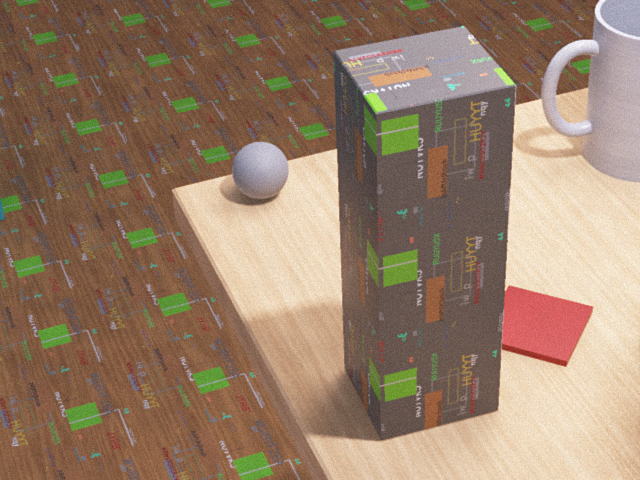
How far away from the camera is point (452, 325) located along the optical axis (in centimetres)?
75.1

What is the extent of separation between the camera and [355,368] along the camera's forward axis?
0.807 meters

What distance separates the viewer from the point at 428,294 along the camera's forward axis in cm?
73.2

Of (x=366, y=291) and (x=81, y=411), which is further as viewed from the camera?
(x=81, y=411)

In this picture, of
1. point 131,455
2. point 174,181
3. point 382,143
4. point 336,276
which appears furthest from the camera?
point 174,181

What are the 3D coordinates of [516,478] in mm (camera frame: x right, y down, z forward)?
(107, 130, 759)

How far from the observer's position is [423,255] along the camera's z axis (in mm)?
715

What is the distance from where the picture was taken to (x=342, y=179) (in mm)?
743

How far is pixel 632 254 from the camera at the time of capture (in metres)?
0.914

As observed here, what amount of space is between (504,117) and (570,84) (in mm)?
1905

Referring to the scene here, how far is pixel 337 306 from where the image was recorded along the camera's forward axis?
88.3 centimetres

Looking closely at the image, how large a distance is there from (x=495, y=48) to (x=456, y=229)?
78.40 inches

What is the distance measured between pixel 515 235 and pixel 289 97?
1.632m

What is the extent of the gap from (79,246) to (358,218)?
4.988ft

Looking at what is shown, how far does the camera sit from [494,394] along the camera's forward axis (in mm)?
792

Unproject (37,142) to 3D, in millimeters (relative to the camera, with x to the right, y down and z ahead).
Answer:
(-496, -171, 2445)

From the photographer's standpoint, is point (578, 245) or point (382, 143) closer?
point (382, 143)
